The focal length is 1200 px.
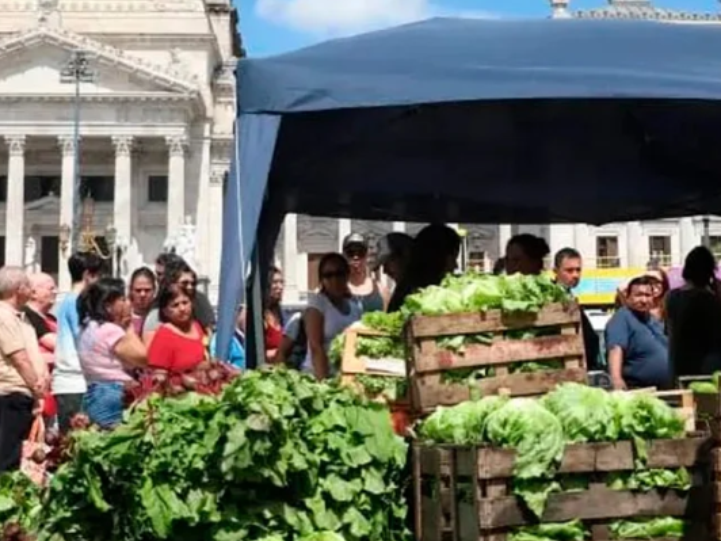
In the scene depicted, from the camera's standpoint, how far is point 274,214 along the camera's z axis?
7693 mm

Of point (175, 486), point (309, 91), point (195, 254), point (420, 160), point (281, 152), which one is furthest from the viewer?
point (195, 254)

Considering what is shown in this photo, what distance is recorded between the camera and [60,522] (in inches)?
181

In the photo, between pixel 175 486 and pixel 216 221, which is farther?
pixel 216 221

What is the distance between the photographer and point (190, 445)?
4.33 meters

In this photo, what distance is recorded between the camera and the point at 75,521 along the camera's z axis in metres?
4.58

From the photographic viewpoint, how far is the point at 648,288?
8.18m

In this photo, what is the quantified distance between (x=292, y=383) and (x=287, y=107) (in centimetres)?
178

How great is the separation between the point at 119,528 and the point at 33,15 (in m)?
76.0

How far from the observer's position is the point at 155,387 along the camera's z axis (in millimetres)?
5293

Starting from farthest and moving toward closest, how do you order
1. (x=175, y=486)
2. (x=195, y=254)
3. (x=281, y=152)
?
(x=195, y=254) → (x=281, y=152) → (x=175, y=486)

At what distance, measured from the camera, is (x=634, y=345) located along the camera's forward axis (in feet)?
25.7

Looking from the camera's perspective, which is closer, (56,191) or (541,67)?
(541,67)

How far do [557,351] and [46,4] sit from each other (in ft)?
244

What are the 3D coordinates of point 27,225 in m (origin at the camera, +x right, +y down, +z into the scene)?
(-20.76, -2.81, 78.23)

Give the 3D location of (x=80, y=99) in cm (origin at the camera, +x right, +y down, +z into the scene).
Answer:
(-1624, -999, 7252)

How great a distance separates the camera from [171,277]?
7.88 m

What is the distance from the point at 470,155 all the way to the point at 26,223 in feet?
240

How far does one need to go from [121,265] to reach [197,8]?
18.9 m

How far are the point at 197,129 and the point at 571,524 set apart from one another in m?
75.0

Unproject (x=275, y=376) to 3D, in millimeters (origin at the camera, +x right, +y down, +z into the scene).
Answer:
(-324, 411, 4729)

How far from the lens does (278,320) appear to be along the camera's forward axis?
10249 millimetres
